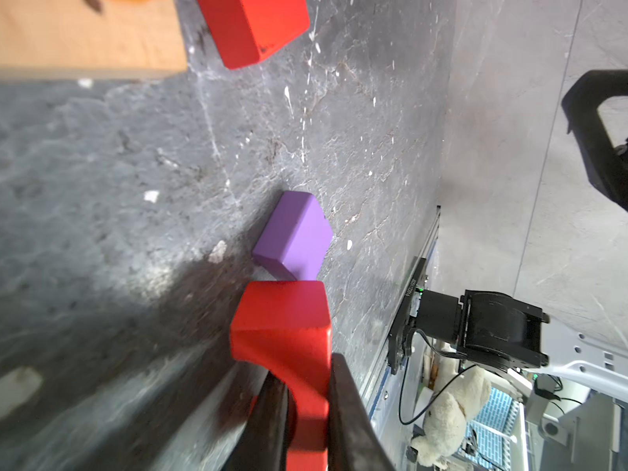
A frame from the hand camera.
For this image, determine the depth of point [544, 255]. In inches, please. 23.0
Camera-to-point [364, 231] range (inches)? 8.1
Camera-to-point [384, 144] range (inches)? 8.6
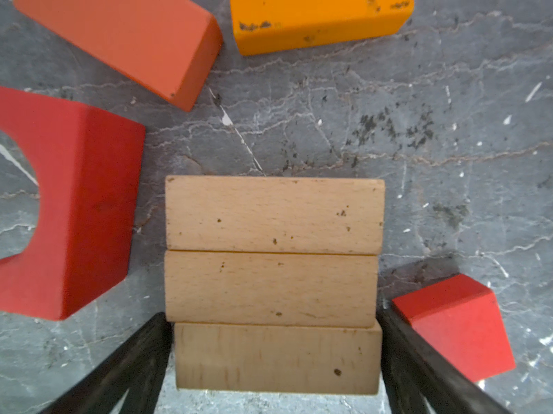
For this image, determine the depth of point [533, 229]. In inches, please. 3.7
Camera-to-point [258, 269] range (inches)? 3.2
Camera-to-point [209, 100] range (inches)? 3.5
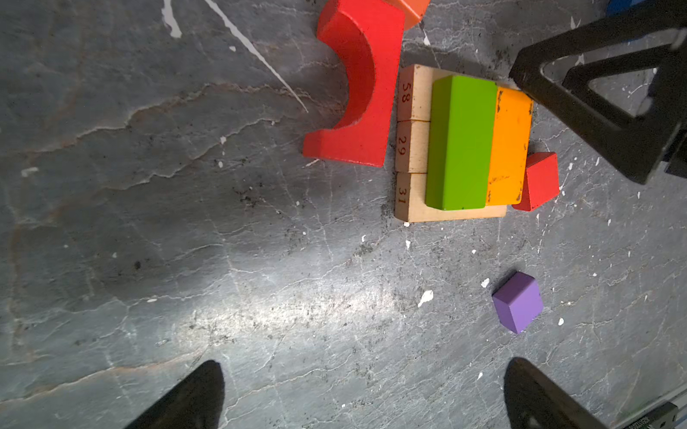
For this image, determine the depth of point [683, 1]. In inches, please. 3.5
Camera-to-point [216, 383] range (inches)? 3.8
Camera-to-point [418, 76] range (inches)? 5.5
